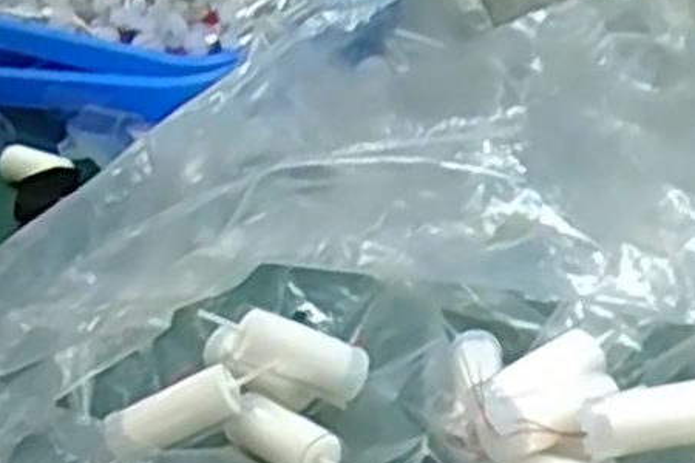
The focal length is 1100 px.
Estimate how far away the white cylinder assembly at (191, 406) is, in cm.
39.9
